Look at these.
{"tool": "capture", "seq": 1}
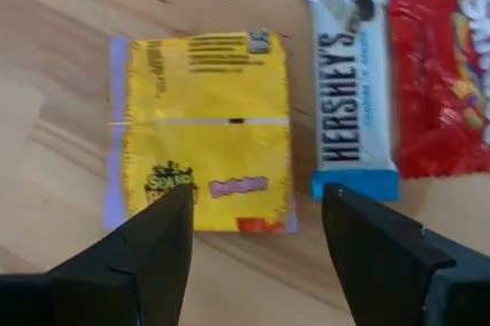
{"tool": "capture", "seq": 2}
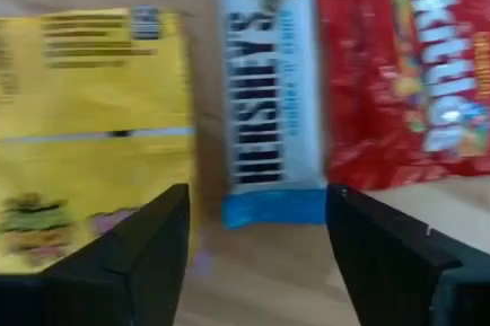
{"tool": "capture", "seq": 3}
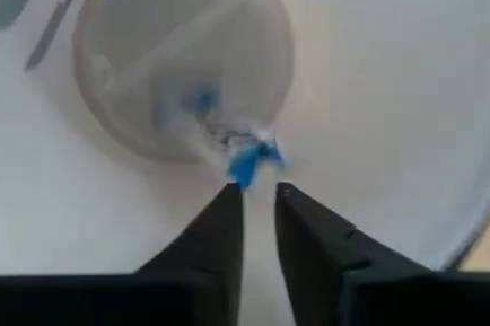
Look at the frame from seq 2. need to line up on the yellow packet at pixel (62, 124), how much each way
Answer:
0.060 m left, then 0.021 m up
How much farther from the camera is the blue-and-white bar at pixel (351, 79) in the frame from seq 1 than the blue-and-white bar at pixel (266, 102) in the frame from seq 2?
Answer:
0.034 m
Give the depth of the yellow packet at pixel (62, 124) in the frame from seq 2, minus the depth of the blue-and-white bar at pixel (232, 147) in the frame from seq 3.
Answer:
-0.088 m
